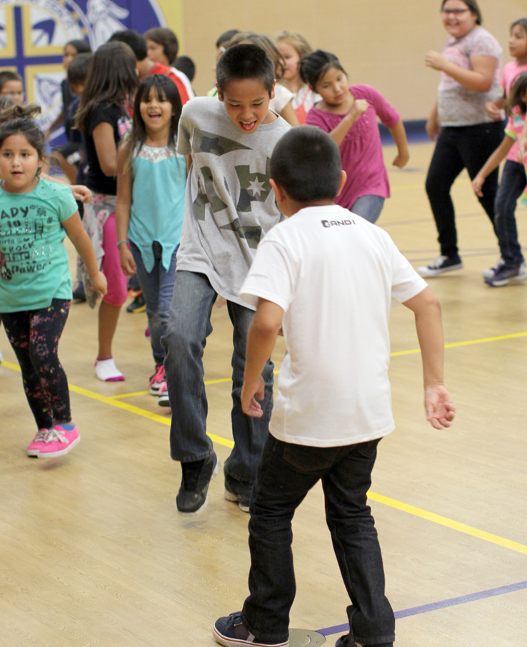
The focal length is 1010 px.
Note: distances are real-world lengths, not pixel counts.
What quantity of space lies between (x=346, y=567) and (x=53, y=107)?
1320 centimetres

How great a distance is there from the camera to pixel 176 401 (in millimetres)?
3397

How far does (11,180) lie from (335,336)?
84.9 inches

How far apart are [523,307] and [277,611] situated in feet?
15.0

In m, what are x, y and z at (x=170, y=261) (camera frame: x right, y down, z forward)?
(-0.45, -0.30, 4.84)

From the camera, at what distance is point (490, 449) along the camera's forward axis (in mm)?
4071

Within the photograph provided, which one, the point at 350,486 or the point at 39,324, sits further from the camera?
the point at 39,324

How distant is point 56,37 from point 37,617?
13.1 meters

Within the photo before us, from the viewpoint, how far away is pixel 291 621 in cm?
272

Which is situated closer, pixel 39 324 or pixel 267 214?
pixel 267 214

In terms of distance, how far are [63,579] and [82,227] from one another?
1718mm

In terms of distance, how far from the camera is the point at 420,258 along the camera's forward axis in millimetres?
8450

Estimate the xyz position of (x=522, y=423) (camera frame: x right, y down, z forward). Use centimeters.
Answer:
(113, 44, 439)

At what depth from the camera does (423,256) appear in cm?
856

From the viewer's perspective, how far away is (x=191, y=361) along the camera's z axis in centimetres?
338

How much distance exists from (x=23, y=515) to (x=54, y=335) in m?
0.89

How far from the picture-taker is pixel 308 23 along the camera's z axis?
17902 millimetres

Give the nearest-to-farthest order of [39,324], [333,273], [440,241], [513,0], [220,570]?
[333,273] < [220,570] < [39,324] < [440,241] < [513,0]

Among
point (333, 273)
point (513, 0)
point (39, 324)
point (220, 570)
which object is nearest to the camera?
point (333, 273)

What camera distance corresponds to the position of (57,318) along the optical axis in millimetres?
4188

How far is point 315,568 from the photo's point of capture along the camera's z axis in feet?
9.98

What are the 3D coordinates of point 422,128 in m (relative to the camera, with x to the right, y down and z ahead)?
(3.16, -3.89, 20.02)

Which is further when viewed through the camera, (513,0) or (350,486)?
(513,0)
